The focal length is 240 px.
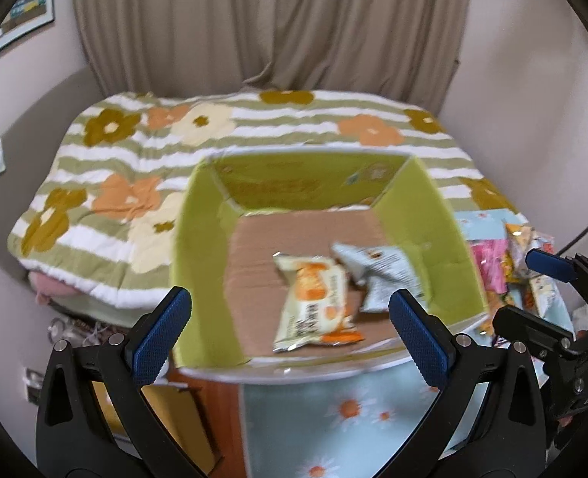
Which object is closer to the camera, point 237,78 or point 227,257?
point 227,257

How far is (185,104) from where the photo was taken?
96.9 centimetres

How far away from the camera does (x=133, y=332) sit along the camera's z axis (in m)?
0.070

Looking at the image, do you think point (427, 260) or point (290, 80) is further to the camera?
point (290, 80)

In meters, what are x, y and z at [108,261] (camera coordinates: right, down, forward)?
(-0.483, 0.067, 0.471)

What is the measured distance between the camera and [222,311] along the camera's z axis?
273 millimetres

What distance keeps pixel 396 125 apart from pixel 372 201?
2.757 feet

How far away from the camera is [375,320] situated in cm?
27.5

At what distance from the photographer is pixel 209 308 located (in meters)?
0.242

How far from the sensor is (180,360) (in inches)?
6.03

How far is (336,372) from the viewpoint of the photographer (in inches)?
6.04

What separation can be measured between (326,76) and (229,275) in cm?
127.0

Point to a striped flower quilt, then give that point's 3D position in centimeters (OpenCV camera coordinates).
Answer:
(138, 142), at (-64.4, -39.1, 75.7)

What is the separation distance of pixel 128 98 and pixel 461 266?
1.473m

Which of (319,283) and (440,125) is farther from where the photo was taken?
(440,125)

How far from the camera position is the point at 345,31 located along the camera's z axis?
85.7cm

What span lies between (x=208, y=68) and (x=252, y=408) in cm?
140.4

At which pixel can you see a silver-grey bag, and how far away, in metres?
(386, 276), 0.259 metres

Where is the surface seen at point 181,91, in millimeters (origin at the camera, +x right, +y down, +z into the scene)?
(-654, -847, 1049)

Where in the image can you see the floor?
(226, 428)

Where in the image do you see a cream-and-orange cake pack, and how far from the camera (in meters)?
(314, 306), 0.256 meters

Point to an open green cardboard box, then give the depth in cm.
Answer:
(199, 256), 25.8 cm
